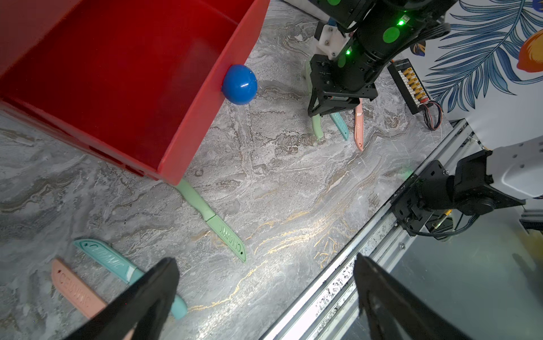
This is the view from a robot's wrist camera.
the teal plastic knife near 93,247 forward distance from tips along the tool axis ... 11.3 cm
the green knife near 195,200 forward distance from tips along the tool axis ... 17.7 cm
L/R of the teal plastic knife near 93,247 w.r.t. gripper ... left
